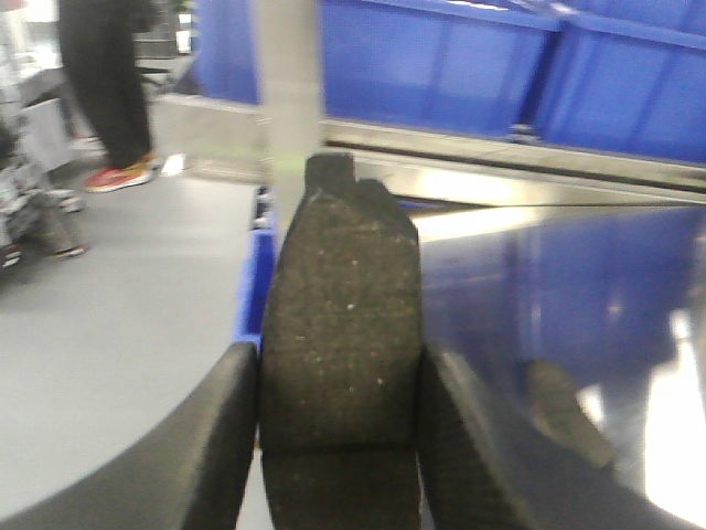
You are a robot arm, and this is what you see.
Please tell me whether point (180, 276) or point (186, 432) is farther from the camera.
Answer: point (180, 276)
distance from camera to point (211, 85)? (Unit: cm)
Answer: 72.4
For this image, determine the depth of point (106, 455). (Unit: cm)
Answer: 126.3
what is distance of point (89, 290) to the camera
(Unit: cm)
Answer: 177.2
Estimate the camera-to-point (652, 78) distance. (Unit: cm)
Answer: 71.5
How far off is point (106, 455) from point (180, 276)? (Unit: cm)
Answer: 69.0
